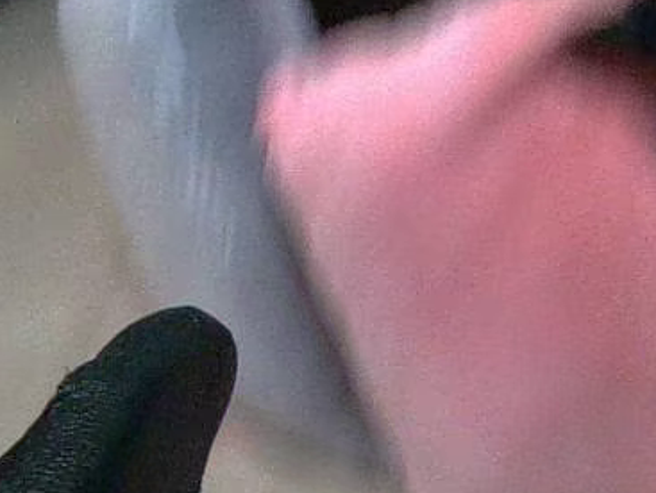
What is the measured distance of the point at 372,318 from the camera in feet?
1.413

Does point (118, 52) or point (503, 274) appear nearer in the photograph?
point (503, 274)

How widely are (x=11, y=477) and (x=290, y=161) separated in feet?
1.208

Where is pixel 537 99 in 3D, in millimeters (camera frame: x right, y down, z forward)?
(100, -70, 343)

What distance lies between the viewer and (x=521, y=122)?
348 millimetres

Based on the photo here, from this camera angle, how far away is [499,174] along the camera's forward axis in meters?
0.358

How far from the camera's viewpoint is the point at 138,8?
42.0cm

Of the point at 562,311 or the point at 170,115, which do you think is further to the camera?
the point at 170,115

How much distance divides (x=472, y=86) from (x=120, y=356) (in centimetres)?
30.6

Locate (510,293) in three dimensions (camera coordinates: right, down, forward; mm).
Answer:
(96, 25, 375)

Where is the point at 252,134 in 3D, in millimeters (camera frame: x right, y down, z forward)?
(-41, -63, 429)

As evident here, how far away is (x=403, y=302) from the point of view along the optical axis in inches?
16.21

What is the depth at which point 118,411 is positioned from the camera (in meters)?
0.071

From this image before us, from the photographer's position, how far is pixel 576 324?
36.4 cm

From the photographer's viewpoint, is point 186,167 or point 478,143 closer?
point 478,143

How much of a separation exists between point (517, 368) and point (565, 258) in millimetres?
69

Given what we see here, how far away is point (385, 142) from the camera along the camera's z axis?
386mm

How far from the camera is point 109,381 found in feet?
0.247

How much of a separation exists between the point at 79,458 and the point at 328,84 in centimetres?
36.2

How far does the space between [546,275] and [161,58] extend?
244 millimetres
